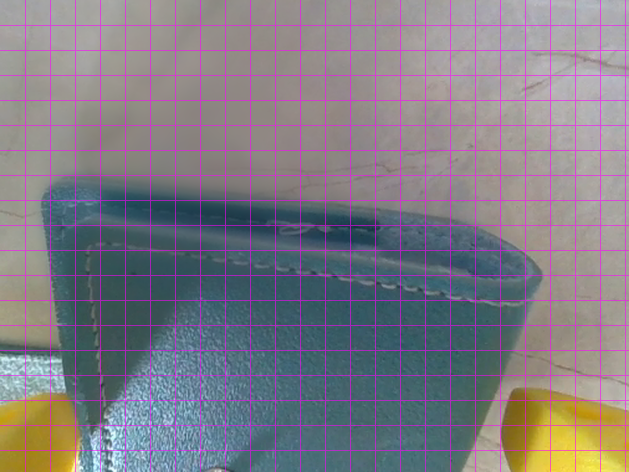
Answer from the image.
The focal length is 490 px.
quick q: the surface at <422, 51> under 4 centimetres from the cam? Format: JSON {"value": false}
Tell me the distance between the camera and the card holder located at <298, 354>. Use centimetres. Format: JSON {"value_cm": 7.6}
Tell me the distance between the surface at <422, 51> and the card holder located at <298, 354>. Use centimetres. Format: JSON {"value_cm": 4.9}
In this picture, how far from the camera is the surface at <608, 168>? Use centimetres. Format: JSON {"value_cm": 8.1}
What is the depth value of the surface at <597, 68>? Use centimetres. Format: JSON {"value_cm": 7.3}
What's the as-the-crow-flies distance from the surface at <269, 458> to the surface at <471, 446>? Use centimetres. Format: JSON {"value_cm": 3.6}
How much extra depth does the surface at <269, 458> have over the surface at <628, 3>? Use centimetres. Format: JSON {"value_cm": 2.0}
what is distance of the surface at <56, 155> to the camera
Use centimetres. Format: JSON {"value_cm": 8.0}
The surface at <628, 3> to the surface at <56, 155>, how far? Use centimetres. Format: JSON {"value_cm": 8.9}
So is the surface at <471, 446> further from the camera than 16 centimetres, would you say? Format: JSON {"value": false}
